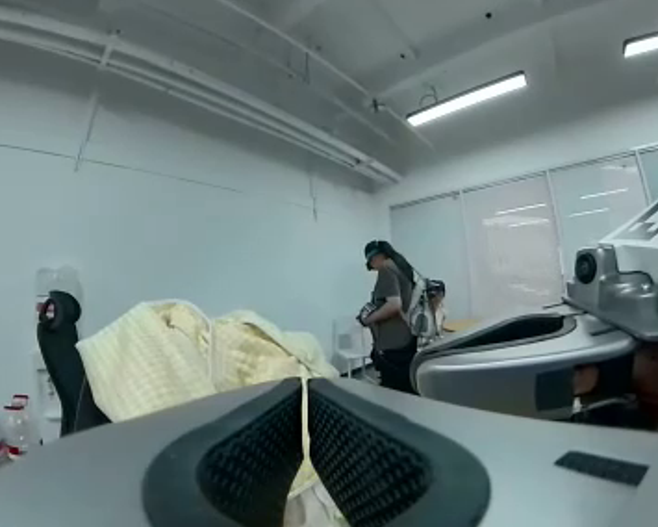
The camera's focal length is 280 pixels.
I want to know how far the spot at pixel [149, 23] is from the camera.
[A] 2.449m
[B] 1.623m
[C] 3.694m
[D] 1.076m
[B]

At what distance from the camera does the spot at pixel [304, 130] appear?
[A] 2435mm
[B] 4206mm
[A]

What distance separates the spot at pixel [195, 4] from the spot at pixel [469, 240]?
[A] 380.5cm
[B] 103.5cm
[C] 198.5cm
[A]

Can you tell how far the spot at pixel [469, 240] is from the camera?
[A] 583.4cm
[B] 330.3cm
[B]

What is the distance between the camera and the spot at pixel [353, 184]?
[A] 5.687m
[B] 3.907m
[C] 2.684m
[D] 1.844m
[B]

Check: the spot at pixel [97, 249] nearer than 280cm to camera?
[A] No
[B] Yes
[B]

